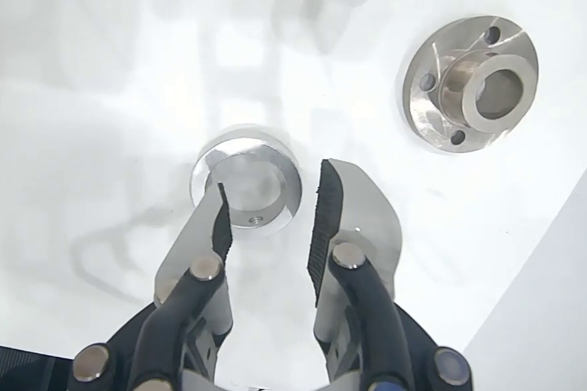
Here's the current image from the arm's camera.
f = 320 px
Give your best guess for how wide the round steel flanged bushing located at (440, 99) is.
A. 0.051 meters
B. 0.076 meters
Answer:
A
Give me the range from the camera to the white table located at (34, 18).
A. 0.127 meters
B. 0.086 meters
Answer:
A
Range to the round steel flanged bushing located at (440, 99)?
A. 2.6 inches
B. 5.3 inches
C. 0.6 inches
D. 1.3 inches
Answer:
B
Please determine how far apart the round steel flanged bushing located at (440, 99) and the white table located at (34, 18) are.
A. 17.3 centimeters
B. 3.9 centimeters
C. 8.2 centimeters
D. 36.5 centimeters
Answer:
A
